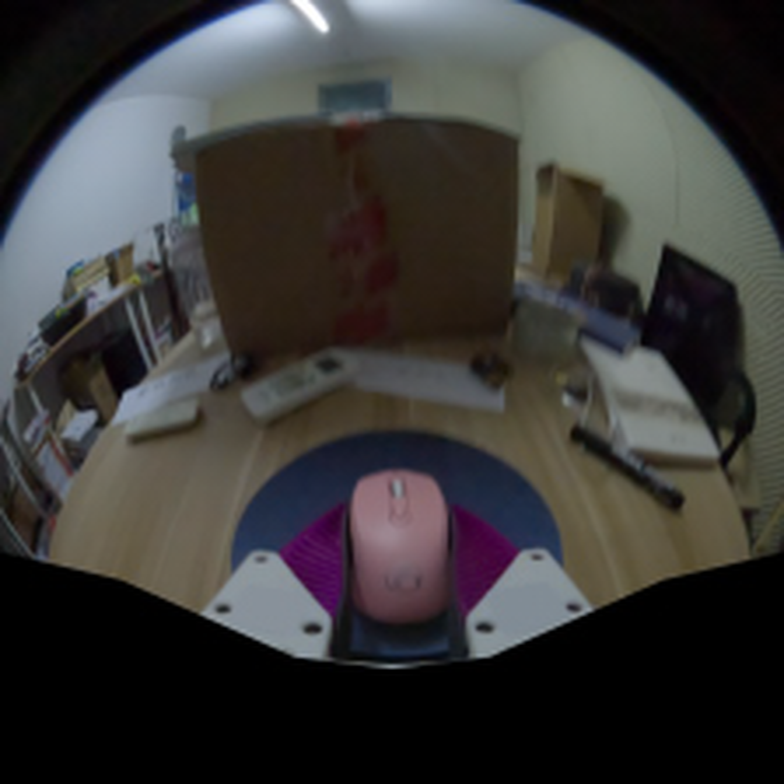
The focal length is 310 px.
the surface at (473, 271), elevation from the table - 4 inches
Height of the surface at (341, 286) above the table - 4 inches
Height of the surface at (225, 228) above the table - 7 inches
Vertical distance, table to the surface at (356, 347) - 0 inches
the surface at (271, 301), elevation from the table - 3 inches
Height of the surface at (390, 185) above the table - 8 inches
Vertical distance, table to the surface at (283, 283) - 4 inches
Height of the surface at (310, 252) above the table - 5 inches
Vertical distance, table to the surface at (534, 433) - 0 inches
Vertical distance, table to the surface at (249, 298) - 4 inches
